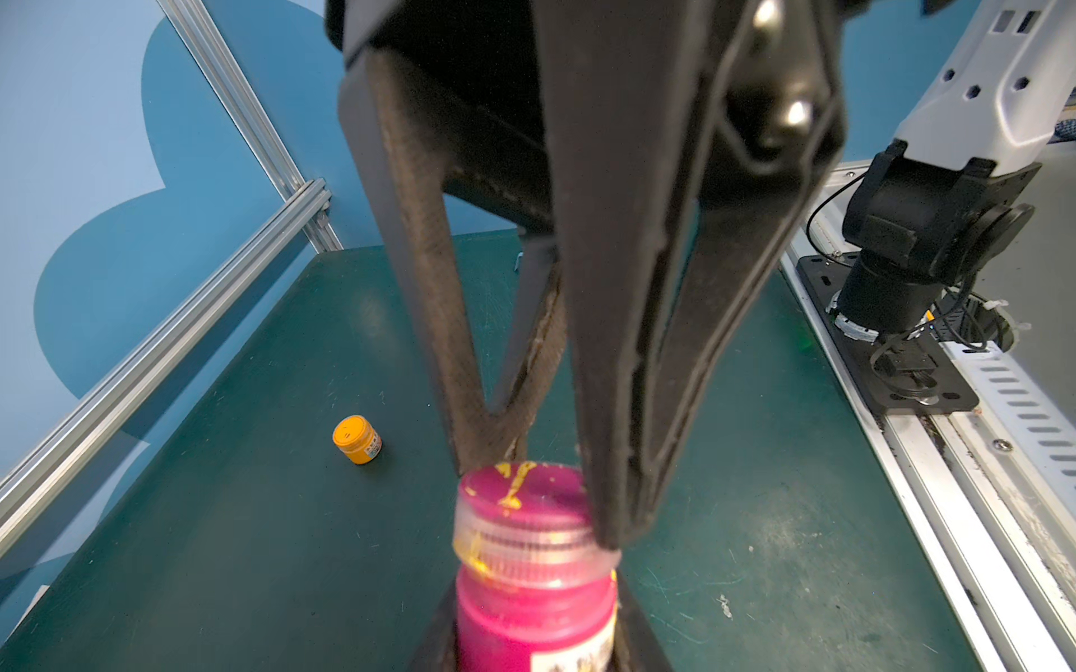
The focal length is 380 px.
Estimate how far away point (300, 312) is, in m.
0.550
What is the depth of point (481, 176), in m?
0.082
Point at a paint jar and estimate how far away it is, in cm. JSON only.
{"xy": [356, 439], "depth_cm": 34.2}
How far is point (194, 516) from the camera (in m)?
0.360
